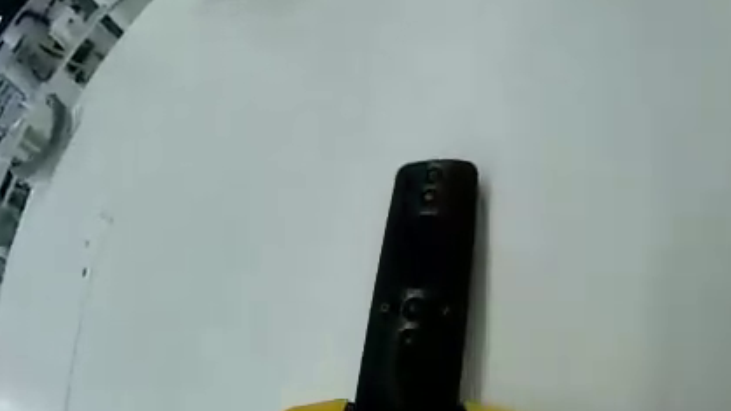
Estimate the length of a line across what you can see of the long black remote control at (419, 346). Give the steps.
Real size ≈ 3.4 cm
Edges: (366, 338), (463, 353)
Apparent size = √((463 - 366)² + (353 - 338)²) = 98 px
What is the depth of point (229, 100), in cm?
26.5
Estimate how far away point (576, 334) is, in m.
0.13
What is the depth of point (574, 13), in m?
0.20
